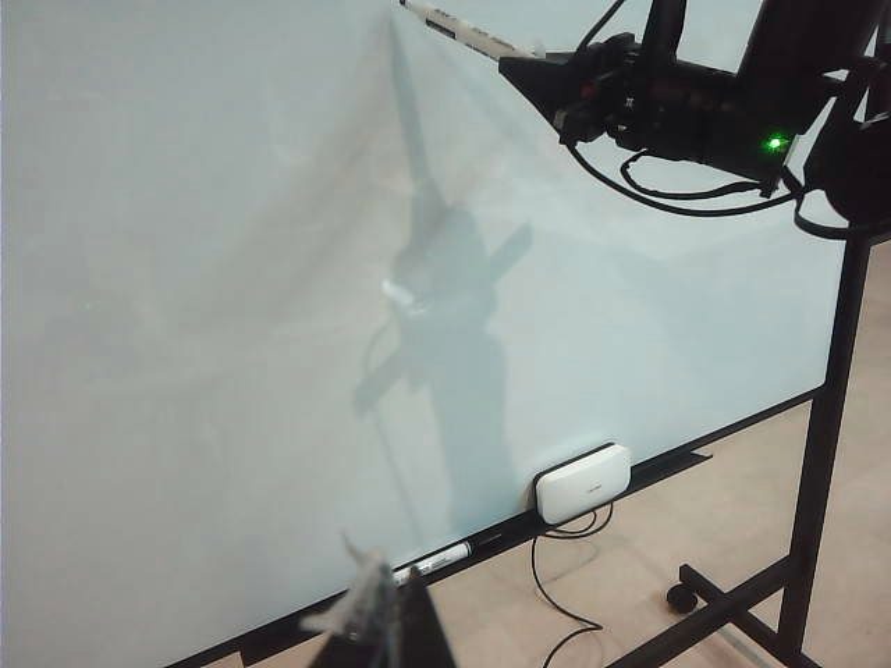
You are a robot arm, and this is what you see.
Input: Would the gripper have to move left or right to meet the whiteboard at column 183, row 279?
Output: left
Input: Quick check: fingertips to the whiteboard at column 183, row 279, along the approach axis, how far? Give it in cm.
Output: 38.0
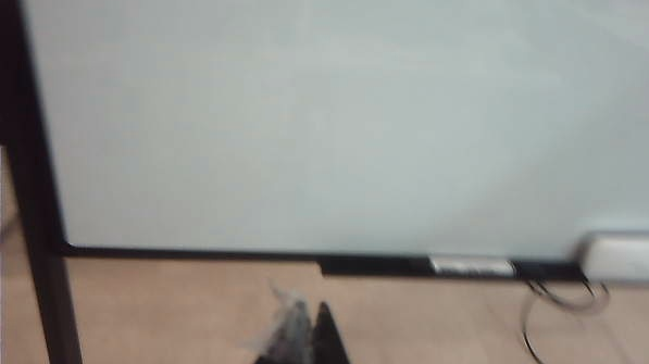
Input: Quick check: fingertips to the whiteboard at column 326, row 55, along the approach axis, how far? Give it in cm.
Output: 40.3
